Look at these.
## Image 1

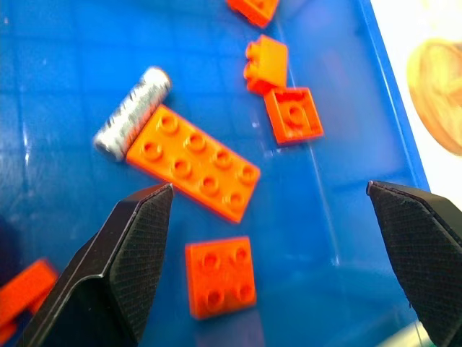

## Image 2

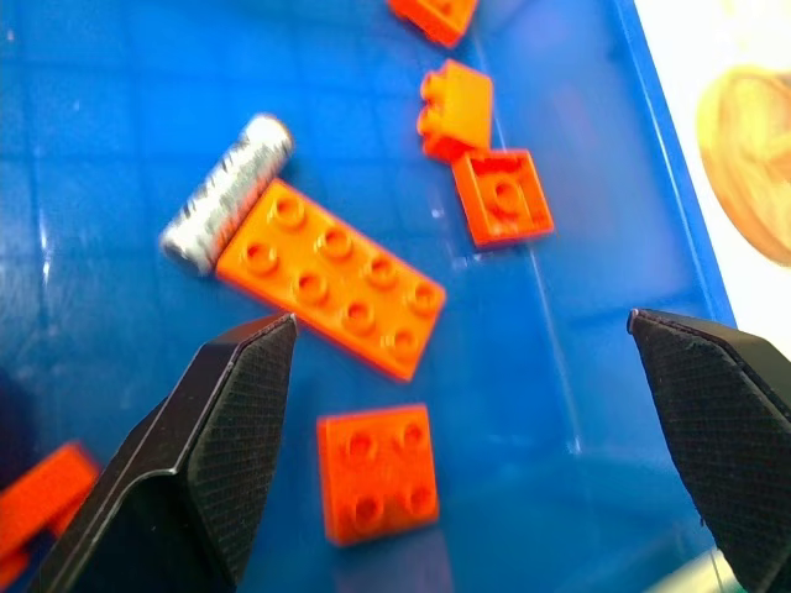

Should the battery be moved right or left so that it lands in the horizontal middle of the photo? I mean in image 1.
Right
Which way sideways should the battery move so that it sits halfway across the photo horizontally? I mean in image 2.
Right
